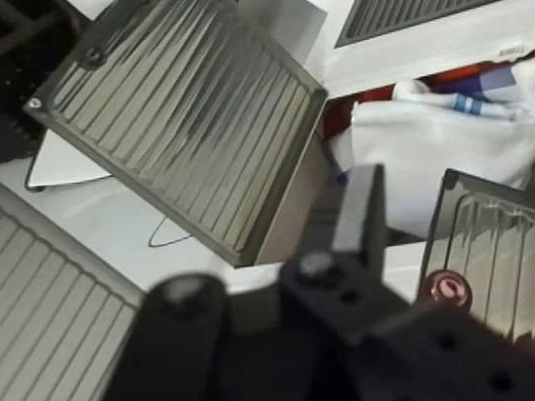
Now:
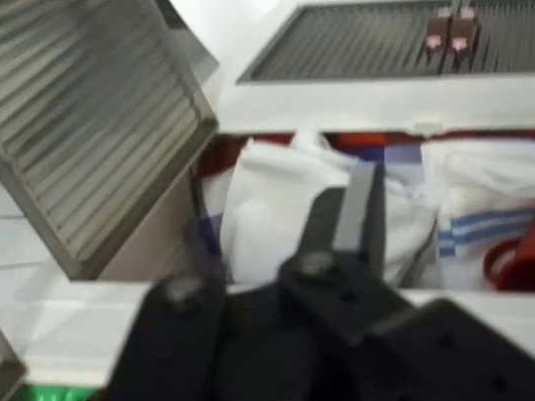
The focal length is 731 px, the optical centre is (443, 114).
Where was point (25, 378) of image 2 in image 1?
hidden
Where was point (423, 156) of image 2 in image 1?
[516, 77]
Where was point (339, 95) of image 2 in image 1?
[425, 37]
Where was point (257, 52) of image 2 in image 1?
[349, 9]
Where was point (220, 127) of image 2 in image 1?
[330, 94]
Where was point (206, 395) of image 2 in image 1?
on the gripper
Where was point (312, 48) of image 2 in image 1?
out of view
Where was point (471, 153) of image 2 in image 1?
out of view
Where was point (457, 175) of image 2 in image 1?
out of view
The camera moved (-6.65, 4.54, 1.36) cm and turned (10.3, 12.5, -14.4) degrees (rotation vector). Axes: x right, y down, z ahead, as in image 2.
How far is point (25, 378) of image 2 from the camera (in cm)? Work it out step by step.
In image 1: hidden, so can't triangulate
Depth: about 42.0 cm
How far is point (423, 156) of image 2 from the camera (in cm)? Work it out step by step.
In image 1: (516, 77)
Lens distortion: small
Without the rotation = (516, 77) rotated by (-10.3, -12.5, 14.4) degrees = (347, 208)
Disparity in x = 347 - 423 = -76 px
Pixels from centre = 347 - 443 = -96 px
Depth = (focal length * move right - pixels from centre * move ahead) / disparity = (731 * (-6.65) - (-96) * 1.36) / (-76) = (-4861.15 - (-130.56)) / (-76) = -4730.59 / (-76) = 62.2 cm
